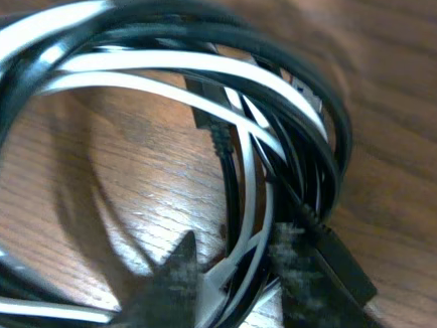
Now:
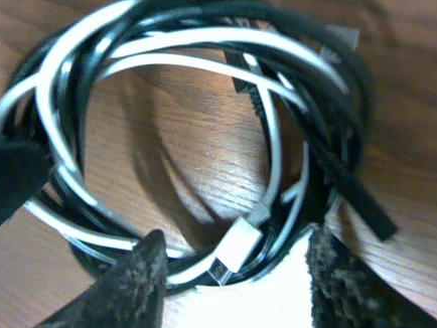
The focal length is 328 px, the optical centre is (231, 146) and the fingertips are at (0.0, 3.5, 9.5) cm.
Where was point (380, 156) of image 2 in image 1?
[340, 211]
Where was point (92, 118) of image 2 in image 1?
[8, 141]
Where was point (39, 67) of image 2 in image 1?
out of view
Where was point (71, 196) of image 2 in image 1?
out of view
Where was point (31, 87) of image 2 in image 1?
out of view
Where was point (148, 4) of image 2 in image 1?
[123, 13]
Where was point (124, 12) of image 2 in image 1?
[90, 17]
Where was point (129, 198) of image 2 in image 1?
[42, 245]
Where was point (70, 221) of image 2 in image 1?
out of view
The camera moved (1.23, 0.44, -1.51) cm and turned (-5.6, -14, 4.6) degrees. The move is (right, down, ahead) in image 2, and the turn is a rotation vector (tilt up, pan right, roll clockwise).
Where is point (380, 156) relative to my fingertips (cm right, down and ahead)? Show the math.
In image 1: (340, 211)
Lens distortion: small
Corrected for the turn = (340, 211) rotated by (5.6, 14, -4.6) degrees = (441, 171)
Disparity in x = 441 - 380 = 61 px
Pixels from centre = 441 - 231 = 210 px
Depth = (focal length * move right - pixels from centre * move ahead) / disparity = (328 * 1.23 - 210 * (-1.51)) / 61 = (403.44 - (-317.1)) / 61 = 720.54 / 61 = 11.8 cm
Right of the camera = (x - centre x) * depth / focal length = (380 - 231) * 11.8 / 328 = 5.4 cm
Down from the camera = (y - centre y) * depth / focal length = (156 - 146) * 11.8 / 328 = 0.4 cm
Offset = (right, down, depth) - fingertips = (5.4, 0.4, 11.8) - (0.0, 3.5, 9.5) = (5.4, -3.1, 2.3) cm
Between the fingers? no
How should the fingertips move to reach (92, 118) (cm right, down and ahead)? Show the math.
In image 1: (8, 141)
Lens distortion: small, but there's too little parallax to triangulate reliably
Depth ~ 16.7 cm
Right of the camera = (x - centre x) * depth / focal length = (92 - 231) * 16.7 / 328 = -7.1 cm
Down from the camera = (y - centre y) * depth / focal length = (118 - 146) * 16.7 / 328 = -1.4 cm
Offset = (right, down, depth) - fingertips = (-7.1, -1.4, 16.7) - (0.0, 3.5, 9.5) = (-7.1, -4.9, 7.2) cm
Between the fingers? no
